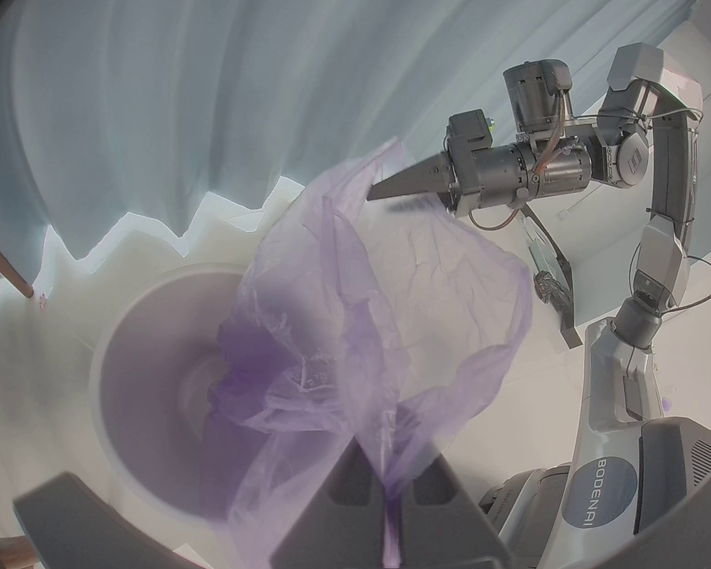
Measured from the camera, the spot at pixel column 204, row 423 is 0.314 metres away.
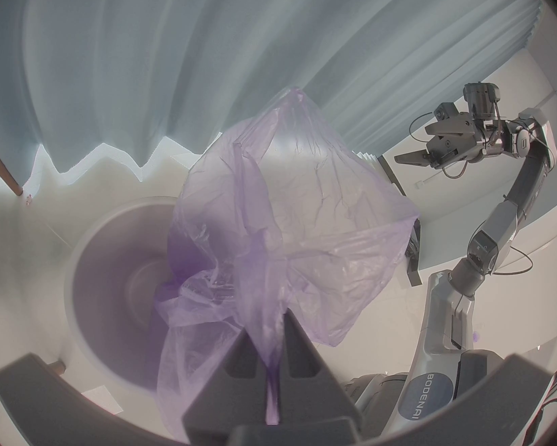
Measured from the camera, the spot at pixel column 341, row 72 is 0.465 metres away.
